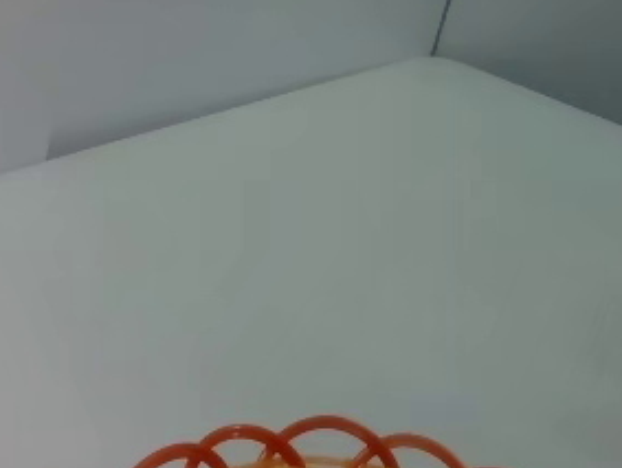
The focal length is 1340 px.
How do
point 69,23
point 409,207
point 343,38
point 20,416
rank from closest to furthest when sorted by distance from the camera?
point 20,416
point 69,23
point 409,207
point 343,38

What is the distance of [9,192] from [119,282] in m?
0.081

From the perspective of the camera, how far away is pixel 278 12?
0.718m

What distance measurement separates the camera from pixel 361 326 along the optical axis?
21.06 inches

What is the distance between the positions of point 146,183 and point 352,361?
15.7 centimetres

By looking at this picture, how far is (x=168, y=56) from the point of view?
0.651 metres

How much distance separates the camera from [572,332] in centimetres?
57.3

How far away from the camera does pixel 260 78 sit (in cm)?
73.4

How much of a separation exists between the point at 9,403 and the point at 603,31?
0.561m

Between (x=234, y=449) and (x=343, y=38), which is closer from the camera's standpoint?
(x=234, y=449)

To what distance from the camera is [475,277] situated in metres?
0.600

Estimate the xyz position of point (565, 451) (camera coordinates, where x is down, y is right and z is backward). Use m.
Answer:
(0.079, 0.092, -0.484)

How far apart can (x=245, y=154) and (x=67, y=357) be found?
0.744 feet

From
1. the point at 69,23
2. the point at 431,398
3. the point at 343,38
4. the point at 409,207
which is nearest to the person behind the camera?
the point at 431,398

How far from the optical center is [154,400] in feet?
1.490

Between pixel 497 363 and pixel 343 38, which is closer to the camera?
pixel 497 363

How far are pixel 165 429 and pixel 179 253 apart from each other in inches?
5.07

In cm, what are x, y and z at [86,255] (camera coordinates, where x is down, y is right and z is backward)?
(0.9, -9.0, -53.6)

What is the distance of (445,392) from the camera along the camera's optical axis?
0.503 meters

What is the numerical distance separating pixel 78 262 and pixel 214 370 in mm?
85

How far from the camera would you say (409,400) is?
1.614 ft

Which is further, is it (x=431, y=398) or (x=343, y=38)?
(x=343, y=38)

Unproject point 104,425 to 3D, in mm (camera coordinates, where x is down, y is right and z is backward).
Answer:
(62, -67, -434)
